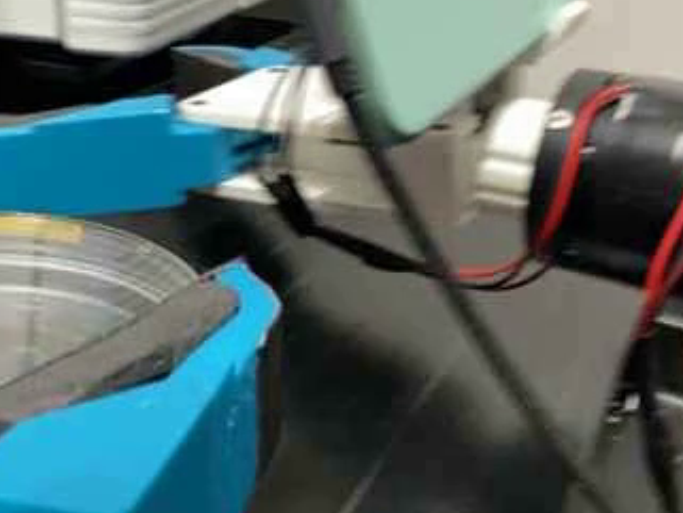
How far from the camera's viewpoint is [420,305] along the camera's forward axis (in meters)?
0.326

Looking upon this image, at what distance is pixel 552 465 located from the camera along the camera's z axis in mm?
260

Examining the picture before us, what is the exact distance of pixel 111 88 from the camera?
1.510 ft

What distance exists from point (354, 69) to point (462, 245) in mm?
185

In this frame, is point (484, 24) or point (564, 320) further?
point (564, 320)

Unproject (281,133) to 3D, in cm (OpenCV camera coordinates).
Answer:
(-1.8, -3.7, 28.5)

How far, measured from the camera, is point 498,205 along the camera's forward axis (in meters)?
0.272

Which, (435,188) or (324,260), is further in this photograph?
(324,260)

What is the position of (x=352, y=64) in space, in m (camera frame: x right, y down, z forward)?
(0.002, -0.037, 0.186)

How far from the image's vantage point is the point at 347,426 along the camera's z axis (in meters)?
0.264

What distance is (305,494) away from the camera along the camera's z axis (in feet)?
0.783

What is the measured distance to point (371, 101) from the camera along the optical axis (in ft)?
0.629

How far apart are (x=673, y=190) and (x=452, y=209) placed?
56mm

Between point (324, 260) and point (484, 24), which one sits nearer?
point (484, 24)

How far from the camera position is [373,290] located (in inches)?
13.06

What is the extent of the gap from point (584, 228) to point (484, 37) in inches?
2.16

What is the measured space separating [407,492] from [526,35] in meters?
0.125

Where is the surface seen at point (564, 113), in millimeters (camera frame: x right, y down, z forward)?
(57, -37, 251)

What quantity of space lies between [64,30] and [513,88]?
23.5 centimetres

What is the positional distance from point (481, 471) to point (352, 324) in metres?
0.073

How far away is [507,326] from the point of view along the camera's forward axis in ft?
1.050
